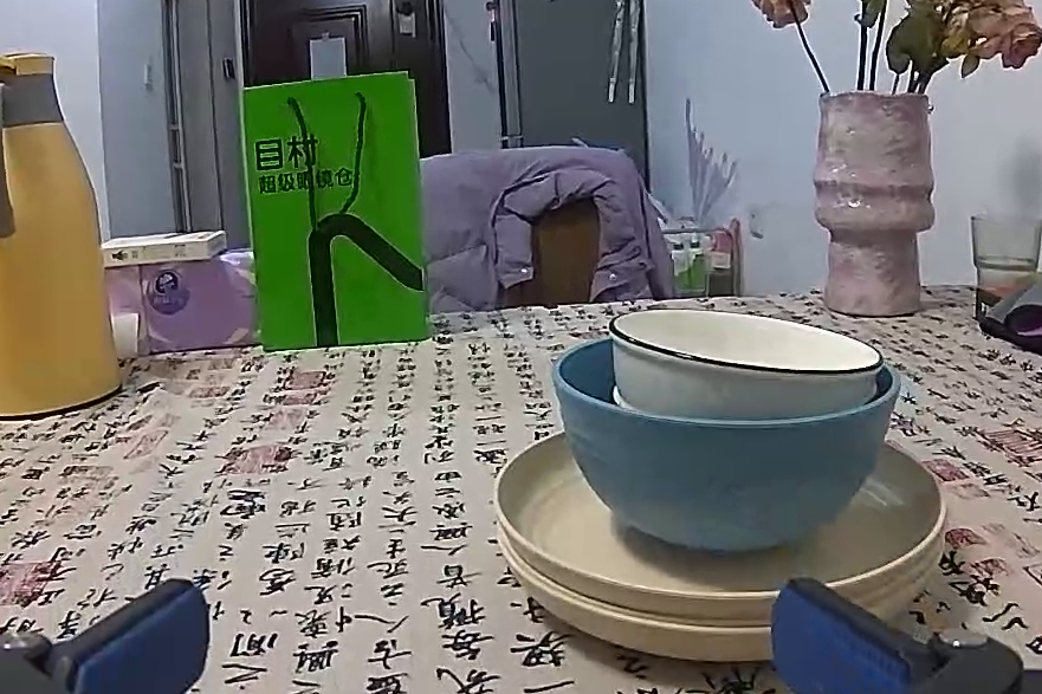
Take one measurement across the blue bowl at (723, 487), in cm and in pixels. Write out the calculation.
Physical span ≈ 12.7 cm
Edges: (566, 436), (874, 466)
Apparent span = √((874 − 566)² + (466 − 436)²) = 309 px
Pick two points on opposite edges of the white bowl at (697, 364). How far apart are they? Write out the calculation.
Physical span ≈ 10.7 cm
Edges: (614, 359), (878, 372)
Apparent span = √((878 − 614)² + (372 − 359)²) = 264 px
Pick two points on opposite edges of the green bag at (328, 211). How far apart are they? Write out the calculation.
Physical span ≈ 17.6 cm
Edges: (249, 216), (419, 206)
Apparent span = √((419 − 249)² + (216 − 206)²) = 170 px
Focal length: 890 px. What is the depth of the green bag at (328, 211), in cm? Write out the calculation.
Distance from the camera = focal length × physical span / apparent span = 890 × 17.6 / 170 = 92.1 cm
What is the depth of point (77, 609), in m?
0.379
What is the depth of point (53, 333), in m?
0.699
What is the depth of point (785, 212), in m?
2.089
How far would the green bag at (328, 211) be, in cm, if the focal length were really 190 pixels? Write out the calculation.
Distance from the camera = focal length × physical span / apparent span = 190 × 17.6 / 170 = 19.7 cm
